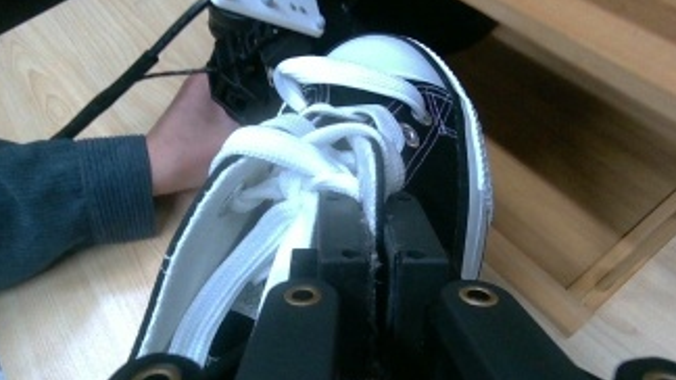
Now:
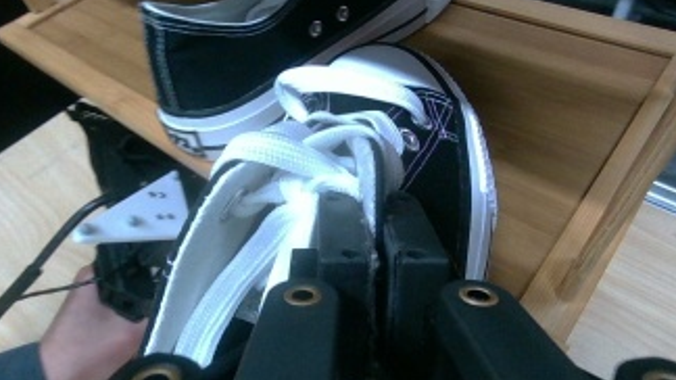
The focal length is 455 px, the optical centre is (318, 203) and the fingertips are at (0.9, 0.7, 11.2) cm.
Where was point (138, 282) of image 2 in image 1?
[255, 83]
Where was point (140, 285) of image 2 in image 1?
[257, 87]
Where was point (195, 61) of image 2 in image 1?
out of view
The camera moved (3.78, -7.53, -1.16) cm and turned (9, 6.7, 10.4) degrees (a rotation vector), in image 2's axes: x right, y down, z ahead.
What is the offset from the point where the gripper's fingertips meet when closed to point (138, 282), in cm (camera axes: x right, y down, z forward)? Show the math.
In image 1: (255, 83)
Lens distortion: small
Corrected for the turn = (255, 83) rotated by (-9, -6.7, -10.4) degrees = (188, 173)
Parallax in y = 173 - 282 = -109 px
Pixels from centre = 173 - 203 = -30 px
Depth = (focal length × move down - pixels from centre × move ahead) / parallax = (455 × (-7.53) - (-30) × (-1.16)) / (-109) = (-3426.15 - 34.8) / (-109) = -3460.95 / (-109) = 31.8 cm
Right of the camera = (x - centre x) × depth / focal length = (138 - 318) × 31.8 / 455 = -12.6 cm
Down from the camera = (y - centre y) × depth / focal length = (282 - 203) × 31.8 / 455 = 5.5 cm
Offset = (right, down, depth) - fingertips = (-12.6, 5.5, 31.8) - (0.9, 0.7, 11.2) = (-13.5, 4.8, 20.6) cm
If I closed now, would that point be between the fingertips? no
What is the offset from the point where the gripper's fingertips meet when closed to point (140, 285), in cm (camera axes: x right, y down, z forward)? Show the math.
In image 1: (257, 87)
Lens distortion: small
Corrected for the turn = (257, 87) rotated by (-9, -6.7, -10.4) degrees = (190, 176)
Parallax in y = 176 - 285 = -109 px
Pixels from centre = 176 - 203 = -27 px
Depth = (focal length × move down - pixels from centre × move ahead) / parallax = (455 × (-7.53) - (-27) × (-1.16)) / (-109) = (-3426.15 - 31.32) / (-109) = -3457.47 / (-109) = 31.7 cm
Right of the camera = (x - centre x) × depth / focal length = (140 - 318) × 31.7 / 455 = -12.4 cm
Down from the camera = (y - centre y) × depth / focal length = (285 - 203) × 31.7 / 455 = 5.7 cm
Offset = (right, down, depth) - fingertips = (-12.4, 5.7, 31.7) - (0.9, 0.7, 11.2) = (-13.3, 5.0, 20.5) cm
If I closed now, would that point be between the fingertips? no
